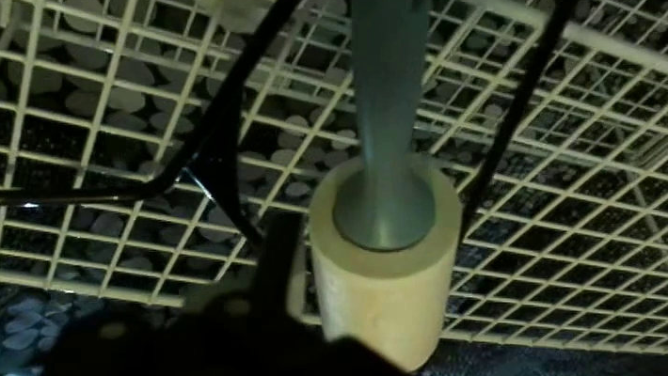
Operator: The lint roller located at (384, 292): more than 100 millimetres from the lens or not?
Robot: yes
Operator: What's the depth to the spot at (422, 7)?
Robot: Estimated at 188 millimetres.
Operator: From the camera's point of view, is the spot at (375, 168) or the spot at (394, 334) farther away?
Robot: The spot at (394, 334) is more distant.
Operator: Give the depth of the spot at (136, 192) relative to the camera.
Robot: Roughly 279 millimetres.
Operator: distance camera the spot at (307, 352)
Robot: The camera is 97 millimetres from the spot at (307, 352).
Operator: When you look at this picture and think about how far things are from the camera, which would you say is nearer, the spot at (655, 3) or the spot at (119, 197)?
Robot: The spot at (119, 197) is nearer.
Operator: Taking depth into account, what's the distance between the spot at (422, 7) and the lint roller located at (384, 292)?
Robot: That's roughly 117 millimetres.
